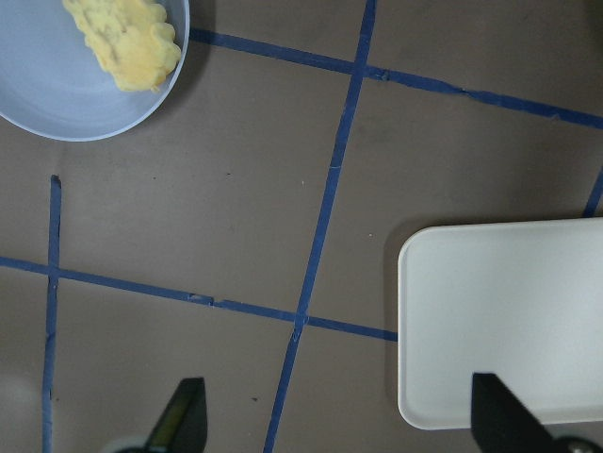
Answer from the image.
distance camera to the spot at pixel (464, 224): 0.401 m
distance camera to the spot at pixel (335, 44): 0.359 m
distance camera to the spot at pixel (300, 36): 0.358 m
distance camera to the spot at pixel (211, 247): 0.412 m
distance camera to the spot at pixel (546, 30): 0.353 m
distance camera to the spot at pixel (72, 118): 0.373 m
